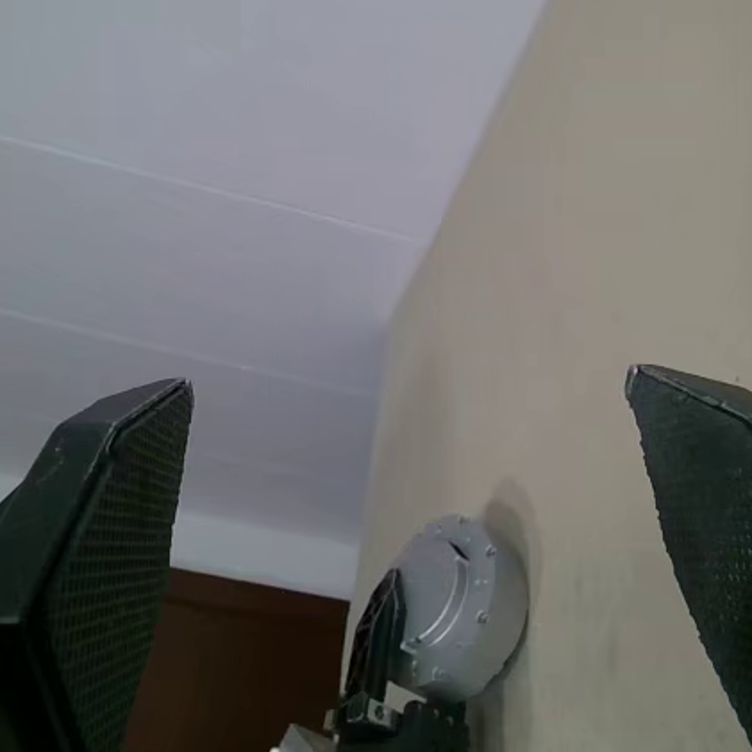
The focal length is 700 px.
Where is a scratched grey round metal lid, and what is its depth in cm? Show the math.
Location: (465, 579)
Edges: (459, 517), (459, 699)
Size in pixels = 699 - 517 = 182 px
Actual size ≈ 8.1 cm
Distance = focal length · actual size / size in pixels = 700 · 8.1 / 182 = 31.2 cm
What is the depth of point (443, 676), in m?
0.31
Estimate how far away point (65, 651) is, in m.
0.06
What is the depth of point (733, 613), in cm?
7.6
